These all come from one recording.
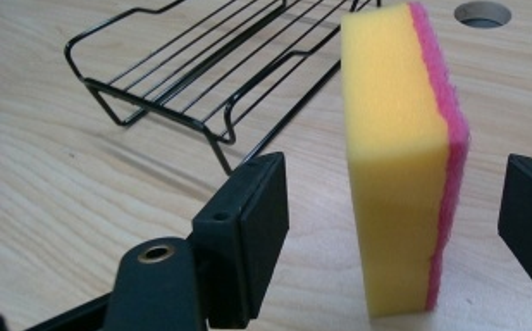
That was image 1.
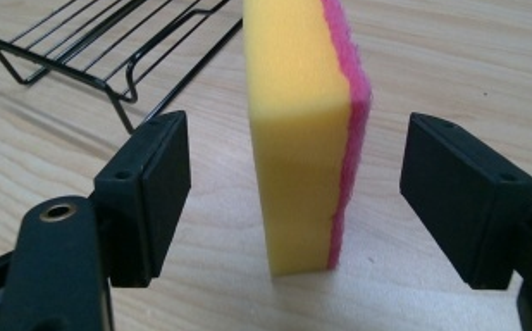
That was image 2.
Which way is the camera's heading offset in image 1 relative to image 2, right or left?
left

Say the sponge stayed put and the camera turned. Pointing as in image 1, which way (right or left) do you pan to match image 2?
right

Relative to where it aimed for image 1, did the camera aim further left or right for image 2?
right

